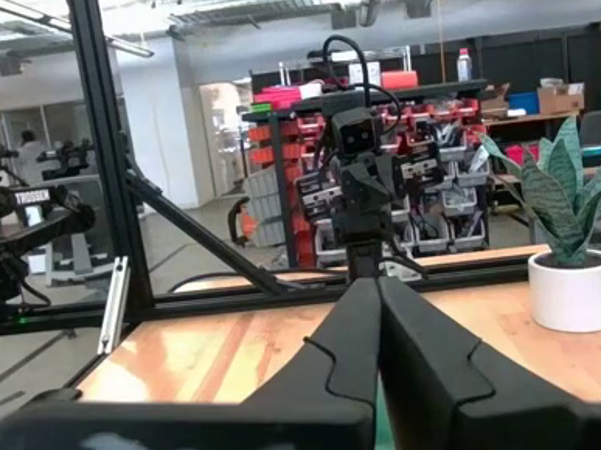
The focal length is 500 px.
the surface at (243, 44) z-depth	4915 millimeters.
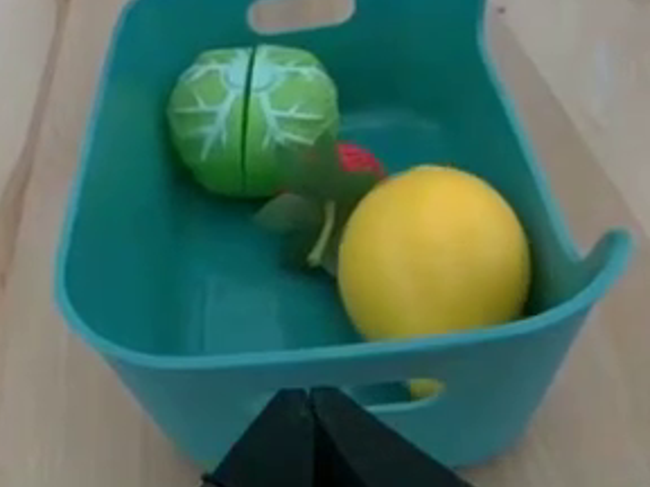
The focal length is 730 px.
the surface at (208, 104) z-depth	212 millimeters.
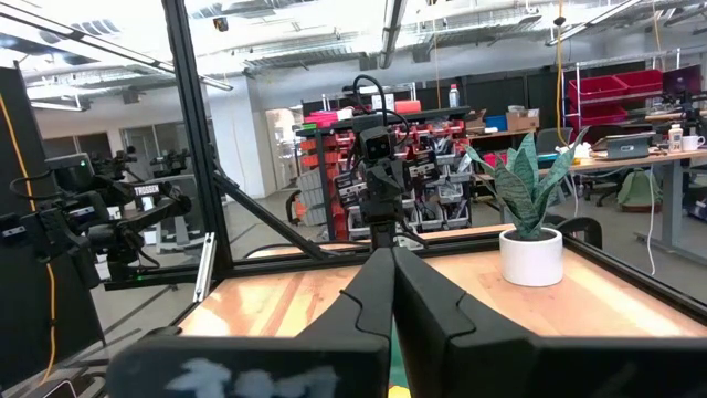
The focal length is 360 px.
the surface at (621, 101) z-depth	3599 millimeters.
